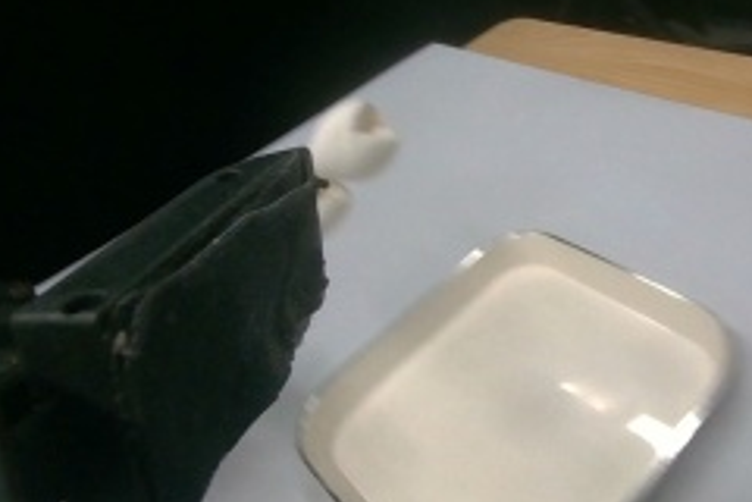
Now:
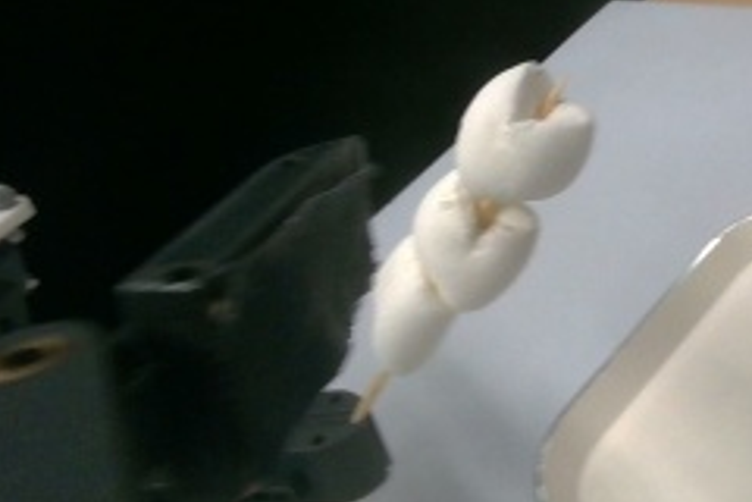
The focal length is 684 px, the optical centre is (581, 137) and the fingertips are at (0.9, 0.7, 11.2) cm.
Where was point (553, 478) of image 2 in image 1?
[312, 431]
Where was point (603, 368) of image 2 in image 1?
[369, 346]
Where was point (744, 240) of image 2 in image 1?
[499, 253]
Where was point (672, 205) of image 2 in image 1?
[450, 220]
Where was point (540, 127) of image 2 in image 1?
[366, 137]
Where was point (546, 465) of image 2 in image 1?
[309, 420]
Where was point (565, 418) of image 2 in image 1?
[332, 384]
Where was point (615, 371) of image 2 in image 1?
[381, 349]
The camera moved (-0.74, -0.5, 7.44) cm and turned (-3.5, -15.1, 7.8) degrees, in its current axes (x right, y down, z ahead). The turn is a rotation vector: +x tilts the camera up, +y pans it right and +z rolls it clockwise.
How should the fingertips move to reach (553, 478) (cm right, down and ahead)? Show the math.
Match in image 1: (312, 431)
Lens distortion: small
Without the rotation = (312, 431) rotated by (3.5, 15.1, -7.8) degrees = (543, 387)
Shift in y = 387 - 478 = -91 px
Pixels from centre = 387 - 137 = 250 px
Depth = (focal length * move down - pixels from centre * move ahead) / shift = (684 * (-0.5) - 250 * 7.44) / (-91) = (-342 - 1860) / (-91) = -2202 / (-91) = 24.2 cm
Right of the camera = (x - centre x) * depth / focal length = (553 - 581) * 24.2 / 684 = -1.0 cm
Down from the camera = (y - centre y) * depth / focal length = (478 - 137) * 24.2 / 684 = 12.1 cm
Offset = (right, down, depth) - fingertips = (-1.0, 12.1, 24.2) - (0.9, 0.7, 11.2) = (-1.9, 11.4, 13.0) cm
If I closed now, would that point be between the fingertips? no
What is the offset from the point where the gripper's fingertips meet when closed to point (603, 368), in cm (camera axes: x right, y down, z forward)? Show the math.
Match in image 1: (369, 346)
Lens distortion: small
Without the rotation = (369, 346) rotated by (3.5, 15.1, -7.8) degrees = (583, 307)
Shift in y = 307 - 368 = -61 px
Pixels from centre = 307 - 137 = 170 px
Depth = (focal length * move down - pixels from centre * move ahead) / shift = (684 * (-0.5) - 170 * 7.44) / (-61) = (-342 - 1264.8) / (-61) = -1606.8 / (-61) = 26.3 cm
Right of the camera = (x - centre x) * depth / focal length = (603 - 581) * 26.3 / 684 = 0.8 cm
Down from the camera = (y - centre y) * depth / focal length = (368 - 137) * 26.3 / 684 = 8.9 cm
Offset = (right, down, depth) - fingertips = (0.8, 8.9, 26.3) - (0.9, 0.7, 11.2) = (-0.1, 8.2, 15.1) cm
If I closed now, would that point be between the fingertips? no
